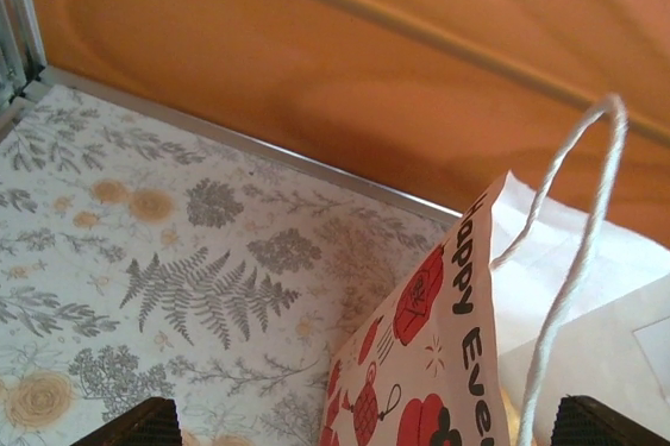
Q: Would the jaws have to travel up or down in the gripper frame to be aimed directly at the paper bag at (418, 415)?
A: down
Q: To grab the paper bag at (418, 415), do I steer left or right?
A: right
